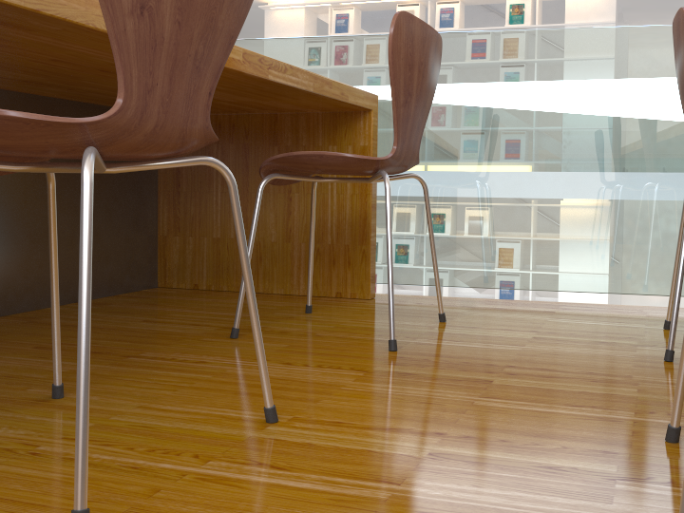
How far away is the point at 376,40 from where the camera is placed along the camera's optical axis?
8.39 feet

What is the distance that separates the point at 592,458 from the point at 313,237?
1226mm

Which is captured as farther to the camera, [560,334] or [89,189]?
[560,334]

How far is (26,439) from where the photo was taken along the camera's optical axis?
1.10 metres

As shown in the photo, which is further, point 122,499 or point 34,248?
point 34,248

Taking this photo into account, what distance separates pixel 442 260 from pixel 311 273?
0.53m

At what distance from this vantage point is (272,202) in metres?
2.58

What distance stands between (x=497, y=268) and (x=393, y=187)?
399mm

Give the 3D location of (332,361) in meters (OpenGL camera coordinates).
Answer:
(-0.02, -0.20, -1.60)

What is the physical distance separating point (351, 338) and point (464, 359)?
12.1 inches

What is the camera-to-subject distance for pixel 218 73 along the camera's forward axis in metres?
1.06

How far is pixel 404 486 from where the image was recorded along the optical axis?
0.93 meters

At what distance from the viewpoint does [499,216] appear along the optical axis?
249 centimetres

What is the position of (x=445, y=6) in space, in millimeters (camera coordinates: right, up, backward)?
(1039, 2524, -8387)

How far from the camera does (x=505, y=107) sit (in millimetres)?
2466

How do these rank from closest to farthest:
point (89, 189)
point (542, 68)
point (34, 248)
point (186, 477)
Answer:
point (89, 189) < point (186, 477) < point (34, 248) < point (542, 68)

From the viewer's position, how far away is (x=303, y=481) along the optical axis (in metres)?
0.95

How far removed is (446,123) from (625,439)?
155cm

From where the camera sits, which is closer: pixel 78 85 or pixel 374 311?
pixel 78 85

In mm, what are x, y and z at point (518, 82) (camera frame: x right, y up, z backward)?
(519, 513, -2449)

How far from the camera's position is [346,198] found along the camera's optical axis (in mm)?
2492

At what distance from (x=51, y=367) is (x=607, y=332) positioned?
1210 millimetres

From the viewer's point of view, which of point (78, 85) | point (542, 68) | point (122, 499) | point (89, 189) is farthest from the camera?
point (542, 68)
